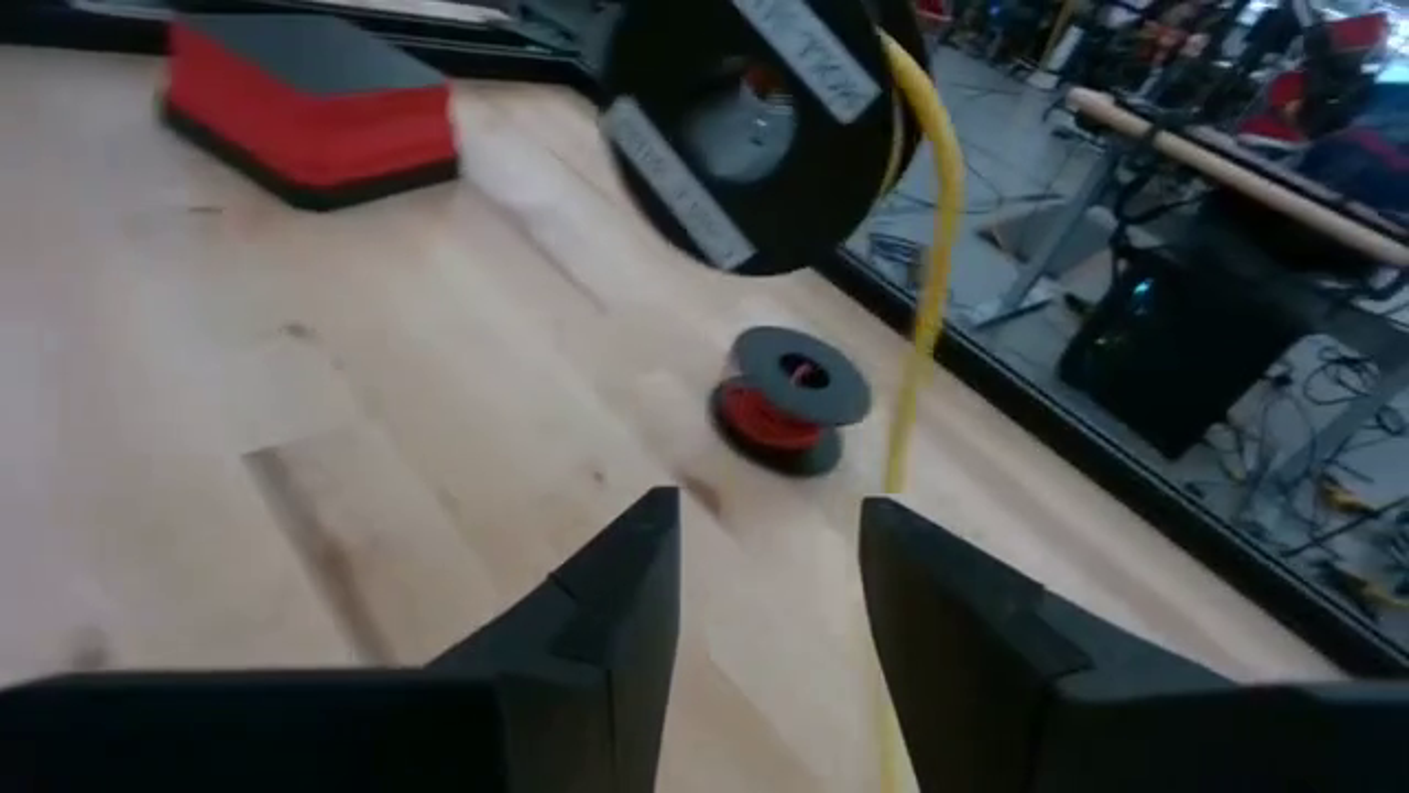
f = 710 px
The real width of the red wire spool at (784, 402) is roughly 5.1 cm.
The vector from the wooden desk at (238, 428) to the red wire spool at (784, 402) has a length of 19.8 cm.
